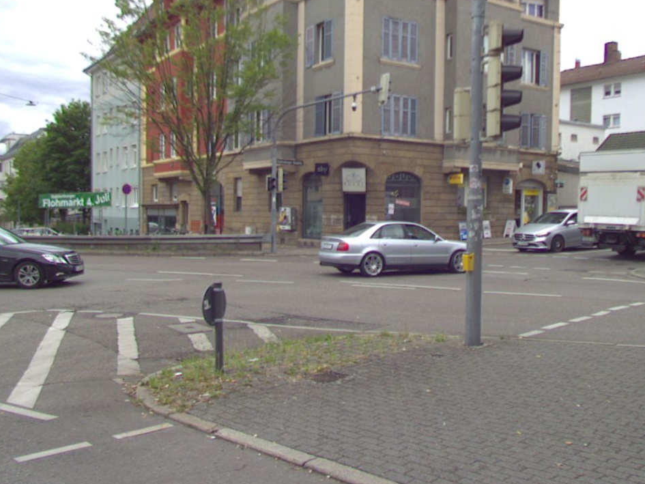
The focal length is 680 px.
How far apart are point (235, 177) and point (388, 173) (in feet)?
36.7

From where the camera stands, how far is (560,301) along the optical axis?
12078mm

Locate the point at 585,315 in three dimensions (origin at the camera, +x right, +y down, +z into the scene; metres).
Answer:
(3.99, 1.09, 10.29)

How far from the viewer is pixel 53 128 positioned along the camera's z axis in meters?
66.2

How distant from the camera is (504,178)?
33.2 metres

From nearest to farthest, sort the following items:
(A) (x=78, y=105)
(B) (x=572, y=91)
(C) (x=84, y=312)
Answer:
(C) (x=84, y=312) → (B) (x=572, y=91) → (A) (x=78, y=105)

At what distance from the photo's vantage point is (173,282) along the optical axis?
17.2 metres

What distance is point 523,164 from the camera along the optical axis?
34.5 meters

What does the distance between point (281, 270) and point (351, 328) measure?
1014cm

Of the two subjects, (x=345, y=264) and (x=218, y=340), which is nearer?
(x=218, y=340)

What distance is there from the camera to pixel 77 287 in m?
16.2

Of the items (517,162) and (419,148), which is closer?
(419,148)

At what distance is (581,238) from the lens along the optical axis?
2256 cm

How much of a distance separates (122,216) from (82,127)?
16.1 meters

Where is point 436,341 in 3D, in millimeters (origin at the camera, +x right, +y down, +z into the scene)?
(1402, 1189, 8346)

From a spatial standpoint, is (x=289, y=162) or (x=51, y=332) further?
(x=289, y=162)

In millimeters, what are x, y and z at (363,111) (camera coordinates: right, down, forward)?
(1764, -5390, 28864)

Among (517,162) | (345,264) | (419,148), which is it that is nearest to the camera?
(345,264)

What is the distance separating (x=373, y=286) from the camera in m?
15.6

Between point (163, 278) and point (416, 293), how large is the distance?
751 centimetres

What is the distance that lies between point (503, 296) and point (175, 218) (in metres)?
34.7

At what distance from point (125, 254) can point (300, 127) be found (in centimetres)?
1019

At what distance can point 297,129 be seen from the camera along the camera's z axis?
3204 centimetres
